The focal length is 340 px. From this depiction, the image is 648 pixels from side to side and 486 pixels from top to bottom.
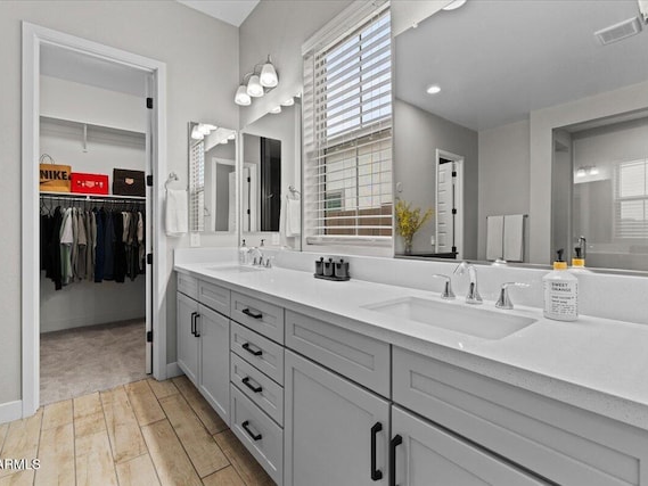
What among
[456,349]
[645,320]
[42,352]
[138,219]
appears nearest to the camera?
[456,349]

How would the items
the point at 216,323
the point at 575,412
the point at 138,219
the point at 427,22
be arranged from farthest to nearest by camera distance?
the point at 138,219 > the point at 216,323 > the point at 427,22 > the point at 575,412

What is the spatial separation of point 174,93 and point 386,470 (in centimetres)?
279

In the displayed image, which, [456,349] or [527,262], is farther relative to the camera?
[527,262]

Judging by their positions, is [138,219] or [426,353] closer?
[426,353]

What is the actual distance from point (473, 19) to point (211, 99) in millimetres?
2170

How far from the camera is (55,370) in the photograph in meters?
2.67

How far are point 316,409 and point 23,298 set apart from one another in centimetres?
201

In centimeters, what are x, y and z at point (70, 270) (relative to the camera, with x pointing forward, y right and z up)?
(349, -260, -28)

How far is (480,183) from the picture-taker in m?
1.29

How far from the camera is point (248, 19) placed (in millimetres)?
2845

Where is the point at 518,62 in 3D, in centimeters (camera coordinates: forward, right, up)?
(117, 67, 62)

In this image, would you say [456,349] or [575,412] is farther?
[456,349]

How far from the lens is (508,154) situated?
1.21 m

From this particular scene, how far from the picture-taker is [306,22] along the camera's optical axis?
2240mm

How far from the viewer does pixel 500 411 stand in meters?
0.66

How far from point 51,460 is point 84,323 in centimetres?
269

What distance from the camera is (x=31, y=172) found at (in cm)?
206

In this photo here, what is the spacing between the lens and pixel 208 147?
278 centimetres

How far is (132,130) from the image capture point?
408cm

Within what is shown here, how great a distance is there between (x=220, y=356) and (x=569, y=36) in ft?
6.47

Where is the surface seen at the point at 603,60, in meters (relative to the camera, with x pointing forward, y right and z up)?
(0.99, 0.81, 0.53)

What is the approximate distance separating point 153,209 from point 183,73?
1106mm
